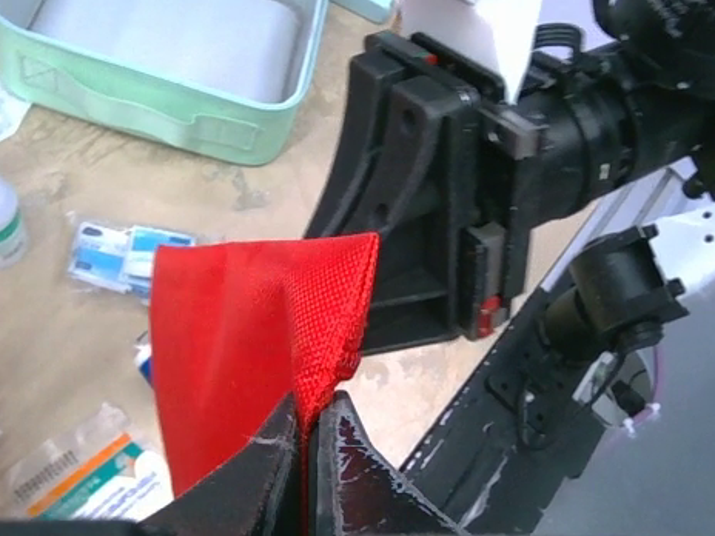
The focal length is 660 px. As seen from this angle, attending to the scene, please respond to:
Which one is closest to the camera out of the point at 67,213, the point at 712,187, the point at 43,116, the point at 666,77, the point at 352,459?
the point at 352,459

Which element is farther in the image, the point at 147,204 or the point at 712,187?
the point at 147,204

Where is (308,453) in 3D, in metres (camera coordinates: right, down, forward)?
(-0.008, 0.032, 0.115)

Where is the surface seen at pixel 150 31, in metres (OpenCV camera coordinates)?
(-0.196, -0.223, 0.632)

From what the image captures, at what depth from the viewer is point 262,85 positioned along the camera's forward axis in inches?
25.48

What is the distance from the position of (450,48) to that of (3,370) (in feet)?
1.303

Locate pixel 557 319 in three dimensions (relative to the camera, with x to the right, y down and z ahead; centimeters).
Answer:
(17.8, 4.6, 58.9)

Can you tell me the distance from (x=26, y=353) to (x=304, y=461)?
16.65 inches

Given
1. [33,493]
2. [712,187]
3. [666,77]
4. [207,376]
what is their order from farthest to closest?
[33,493], [712,187], [666,77], [207,376]

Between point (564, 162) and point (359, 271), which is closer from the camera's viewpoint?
point (359, 271)

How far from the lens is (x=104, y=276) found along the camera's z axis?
1.640 feet

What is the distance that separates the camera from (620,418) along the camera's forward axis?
59.6cm

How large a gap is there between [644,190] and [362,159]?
611mm

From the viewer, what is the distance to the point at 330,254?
0.140m

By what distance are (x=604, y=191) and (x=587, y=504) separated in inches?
15.13

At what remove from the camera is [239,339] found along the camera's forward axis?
0.162 metres

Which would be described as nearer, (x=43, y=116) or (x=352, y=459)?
(x=352, y=459)

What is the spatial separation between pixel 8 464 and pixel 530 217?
1.270 ft

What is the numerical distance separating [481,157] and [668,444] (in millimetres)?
500

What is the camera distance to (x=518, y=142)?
19.4 centimetres

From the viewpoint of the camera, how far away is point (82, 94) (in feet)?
1.740

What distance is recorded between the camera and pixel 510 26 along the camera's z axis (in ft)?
0.638

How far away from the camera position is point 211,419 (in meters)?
0.172
